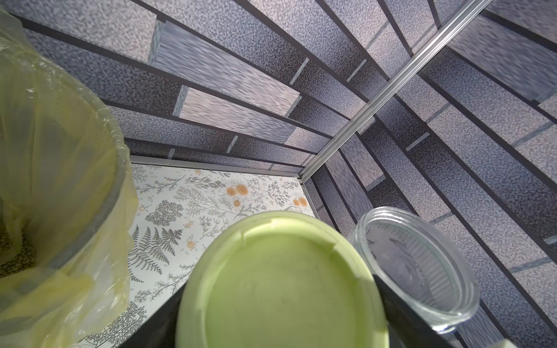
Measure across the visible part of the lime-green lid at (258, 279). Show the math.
Real span ≈ 7.3 cm
Edges: (189, 279), (373, 279)
Apparent span = 373 − 189 = 184 px
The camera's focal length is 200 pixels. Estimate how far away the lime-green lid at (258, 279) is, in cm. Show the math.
Depth = focal length × real span ÷ apparent span = 200 × 7.3 ÷ 184 = 7.9 cm
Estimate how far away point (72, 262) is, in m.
0.122
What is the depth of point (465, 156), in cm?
52.1
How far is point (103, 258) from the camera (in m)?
0.155
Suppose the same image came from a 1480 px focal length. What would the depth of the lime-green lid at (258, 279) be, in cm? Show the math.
Depth = focal length × real span ÷ apparent span = 1480 × 7.3 ÷ 184 = 58.7 cm
